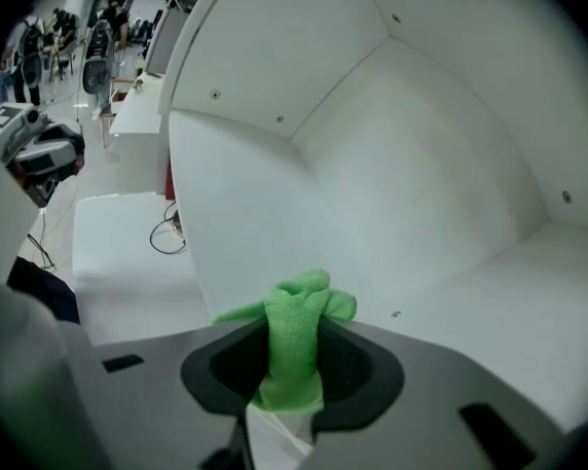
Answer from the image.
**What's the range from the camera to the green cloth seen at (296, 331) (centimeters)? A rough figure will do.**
9 cm.

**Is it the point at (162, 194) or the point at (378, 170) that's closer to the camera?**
The point at (378, 170).

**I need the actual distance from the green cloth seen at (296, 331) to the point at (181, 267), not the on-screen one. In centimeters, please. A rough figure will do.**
55 cm.

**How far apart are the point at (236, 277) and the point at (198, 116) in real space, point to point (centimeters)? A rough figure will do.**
23 cm.

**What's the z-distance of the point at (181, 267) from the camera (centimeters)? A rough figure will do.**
47 cm.

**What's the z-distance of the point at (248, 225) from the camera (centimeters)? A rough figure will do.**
16 cm.

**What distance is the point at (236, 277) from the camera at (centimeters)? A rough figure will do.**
13 cm.

